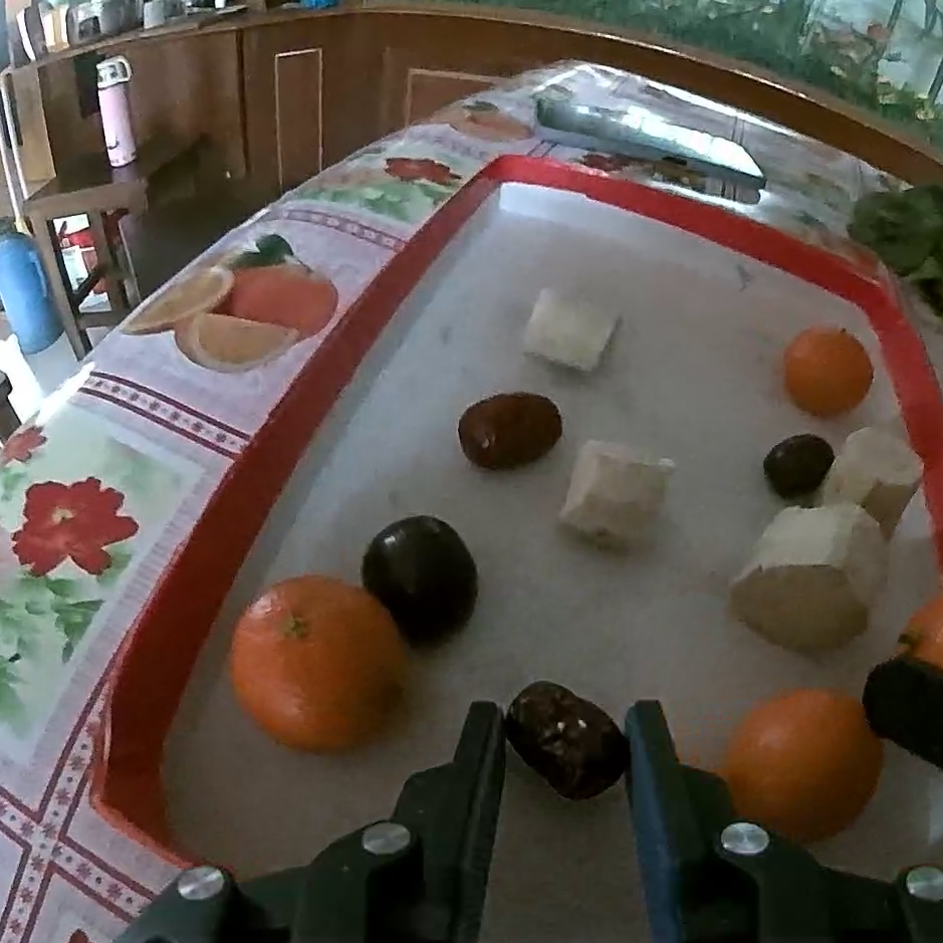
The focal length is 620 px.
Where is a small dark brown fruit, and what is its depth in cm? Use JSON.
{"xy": [796, 464], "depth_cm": 18.1}
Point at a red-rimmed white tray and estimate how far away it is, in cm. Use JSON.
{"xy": [707, 287], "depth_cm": 25.4}
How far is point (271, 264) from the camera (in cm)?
20.2
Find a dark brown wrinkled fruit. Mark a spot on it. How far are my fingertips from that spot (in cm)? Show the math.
Where the fingertips would meet: at (559, 721), depth ~ 13.1 cm
Dark brown wrinkled fruit: at (561, 736), depth ~ 11.3 cm
Ahead = object depth - fingertip depth = 11.3 - 13.1 = -1.8 cm
Right of the fingertips ~ 0.0 cm
Down from the fingertips ~ -0.2 cm
Total distance = sqrt(ahead**2 + right**2 + down**2) = sqrt((-1.8)**2 + 0.0**2 + (-0.2)**2) = 1.8 cm
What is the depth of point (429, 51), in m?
0.909
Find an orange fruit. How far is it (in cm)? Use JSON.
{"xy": [316, 655], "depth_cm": 10.5}
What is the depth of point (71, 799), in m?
0.100
